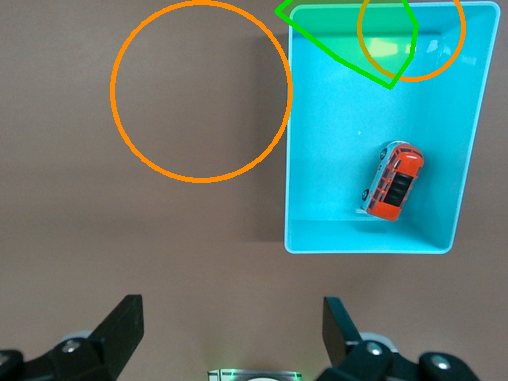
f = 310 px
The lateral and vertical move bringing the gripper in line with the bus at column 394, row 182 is 221 millimeters to the right and 39 millimeters up.
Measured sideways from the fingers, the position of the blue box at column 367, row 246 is 177 millimeters to the right.
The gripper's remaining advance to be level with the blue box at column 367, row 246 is 280 millimeters.
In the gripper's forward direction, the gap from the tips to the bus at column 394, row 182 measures 301 millimeters.
